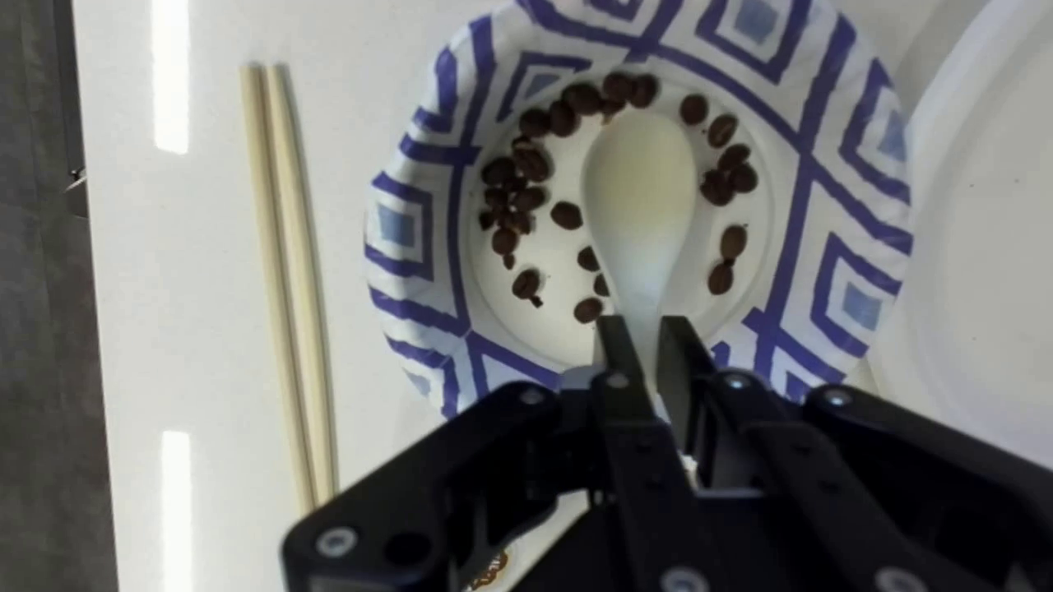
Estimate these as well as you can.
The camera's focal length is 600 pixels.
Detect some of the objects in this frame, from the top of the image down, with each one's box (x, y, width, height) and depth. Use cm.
blue patterned paper bowl: [365, 0, 547, 417], 15.4 cm
brown coffee bean: [629, 75, 29, 34], 16.9 cm
brown coffee bean: [562, 83, 40, 33], 17.0 cm
brown coffee bean: [680, 95, 28, 31], 17.2 cm
brown coffee bean: [550, 100, 28, 37], 17.4 cm
brown coffee bean: [519, 109, 31, 29], 17.4 cm
brown coffee bean: [707, 114, 31, 34], 17.3 cm
brown coffee bean: [717, 144, 34, 29], 17.7 cm
brown coffee bean: [480, 156, 36, 31], 18.0 cm
brown coffee bean: [729, 163, 29, 30], 18.0 cm
brown coffee bean: [701, 170, 34, 36], 18.2 cm
brown coffee bean: [512, 187, 34, 25], 18.5 cm
brown coffee bean: [550, 201, 33, 29], 18.7 cm
brown coffee bean: [720, 225, 27, 36], 19.0 cm
brown coffee bean: [491, 228, 28, 28], 19.0 cm
brown coffee bean: [707, 263, 27, 32], 19.5 cm
brown coffee bean: [512, 269, 28, 30], 19.5 cm

